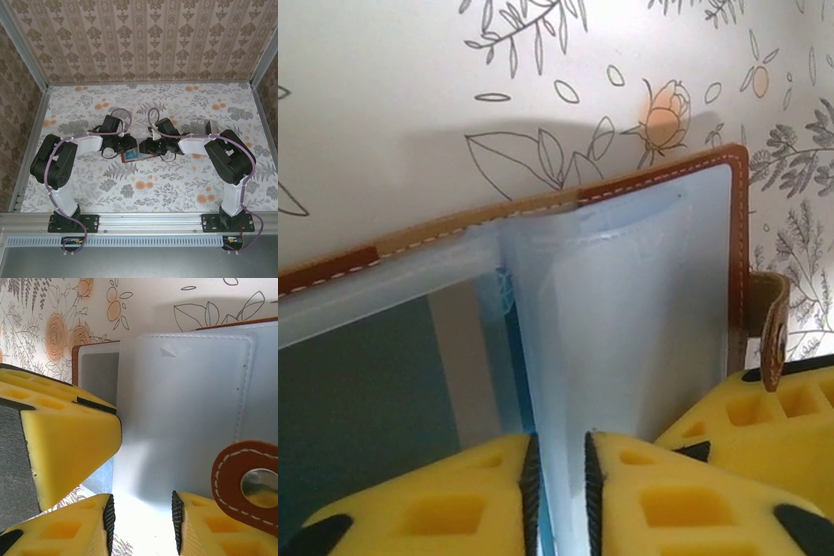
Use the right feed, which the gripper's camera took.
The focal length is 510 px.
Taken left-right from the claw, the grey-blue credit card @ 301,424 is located 4.4 cm to the left.
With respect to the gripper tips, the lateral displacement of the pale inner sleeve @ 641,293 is 1.9 cm to the right.
